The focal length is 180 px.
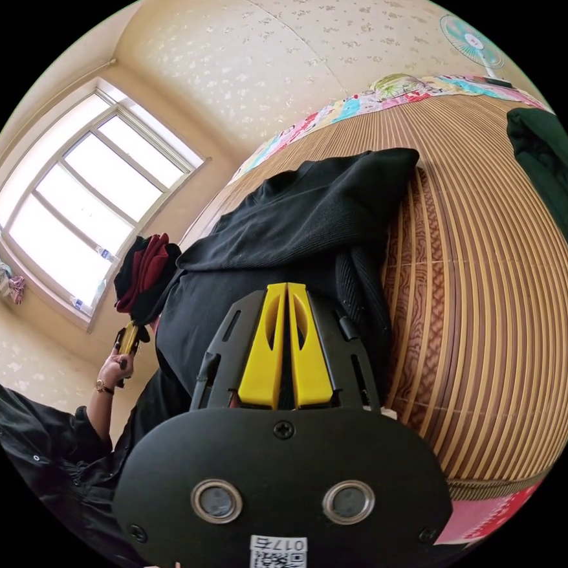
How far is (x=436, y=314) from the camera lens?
121mm

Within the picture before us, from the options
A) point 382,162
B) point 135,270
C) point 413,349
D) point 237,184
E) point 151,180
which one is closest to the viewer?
point 413,349

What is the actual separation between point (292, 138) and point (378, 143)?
3.188ft

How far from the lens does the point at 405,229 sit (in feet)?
0.596

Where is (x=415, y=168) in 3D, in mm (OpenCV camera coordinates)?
(218, -195, 221)

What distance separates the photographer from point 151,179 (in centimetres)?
165.3

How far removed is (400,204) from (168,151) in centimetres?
276.9

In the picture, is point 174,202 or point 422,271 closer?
point 422,271

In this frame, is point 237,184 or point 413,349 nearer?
point 413,349

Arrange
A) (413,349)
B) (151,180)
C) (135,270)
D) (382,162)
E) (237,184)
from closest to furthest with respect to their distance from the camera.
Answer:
(413,349)
(382,162)
(135,270)
(237,184)
(151,180)

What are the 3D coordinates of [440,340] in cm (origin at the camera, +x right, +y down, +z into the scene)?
(12.7, 4.4, 10.9)

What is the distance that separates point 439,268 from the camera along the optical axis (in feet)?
0.448

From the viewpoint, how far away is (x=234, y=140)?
187.4 cm

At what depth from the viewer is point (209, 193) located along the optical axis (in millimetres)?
1966

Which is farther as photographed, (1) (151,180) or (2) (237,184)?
(1) (151,180)

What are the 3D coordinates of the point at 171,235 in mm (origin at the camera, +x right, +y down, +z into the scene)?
(-1213, -529, 1713)

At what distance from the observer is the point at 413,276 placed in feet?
0.498

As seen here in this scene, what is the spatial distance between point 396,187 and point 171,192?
2.294 meters

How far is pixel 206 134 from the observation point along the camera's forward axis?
1841 mm

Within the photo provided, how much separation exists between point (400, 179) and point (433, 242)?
0.353 ft

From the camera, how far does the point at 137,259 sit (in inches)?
26.78

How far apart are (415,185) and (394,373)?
25.5 centimetres

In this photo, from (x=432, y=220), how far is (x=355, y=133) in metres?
0.515
